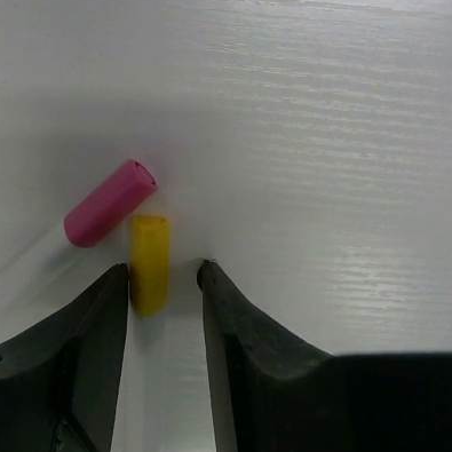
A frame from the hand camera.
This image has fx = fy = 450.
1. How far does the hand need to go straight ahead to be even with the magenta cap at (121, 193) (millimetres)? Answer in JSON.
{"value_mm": 11}
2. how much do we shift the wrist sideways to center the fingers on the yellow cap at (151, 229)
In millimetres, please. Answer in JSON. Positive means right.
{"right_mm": -4}
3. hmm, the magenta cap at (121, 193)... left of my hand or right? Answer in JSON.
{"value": "left"}
